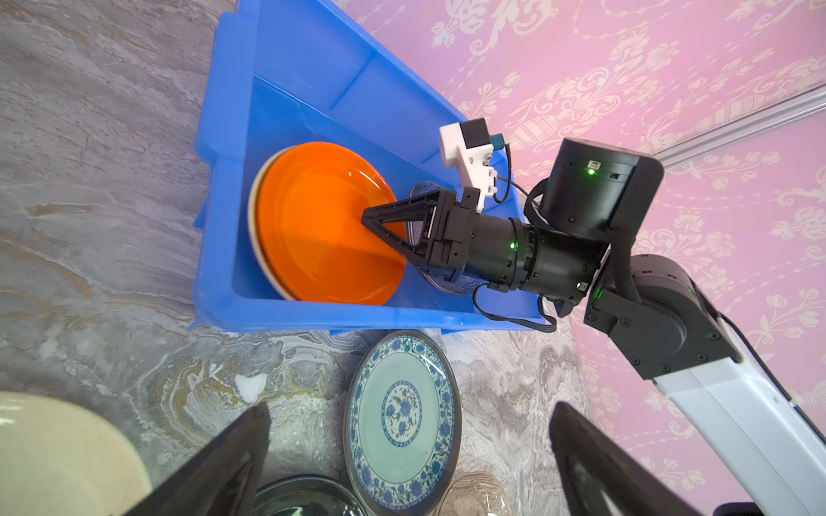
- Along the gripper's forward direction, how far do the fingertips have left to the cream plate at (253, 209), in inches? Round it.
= 6
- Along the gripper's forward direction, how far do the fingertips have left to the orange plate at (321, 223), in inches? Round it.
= 7
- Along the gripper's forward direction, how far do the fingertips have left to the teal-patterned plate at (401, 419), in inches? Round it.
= 5
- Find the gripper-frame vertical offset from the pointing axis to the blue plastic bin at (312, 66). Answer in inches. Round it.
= 4 up
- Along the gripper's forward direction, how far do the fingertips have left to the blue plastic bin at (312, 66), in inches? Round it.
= 10
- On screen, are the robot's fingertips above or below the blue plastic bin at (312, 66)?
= below
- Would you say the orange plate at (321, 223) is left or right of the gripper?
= left
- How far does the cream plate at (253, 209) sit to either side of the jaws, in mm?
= 115 to the left
